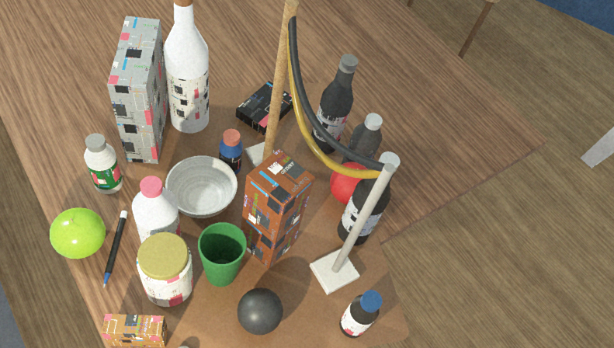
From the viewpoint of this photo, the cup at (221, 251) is 80.1 cm away.
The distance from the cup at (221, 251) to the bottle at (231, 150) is 18.3 cm.
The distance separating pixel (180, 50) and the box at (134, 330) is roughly 44.6 cm.
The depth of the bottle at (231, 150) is 86.3 cm.
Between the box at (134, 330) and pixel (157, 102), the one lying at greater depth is pixel (157, 102).
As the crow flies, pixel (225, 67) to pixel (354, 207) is 48.9 cm.
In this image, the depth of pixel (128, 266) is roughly 79.3 cm.
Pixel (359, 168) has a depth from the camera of 89.2 cm.
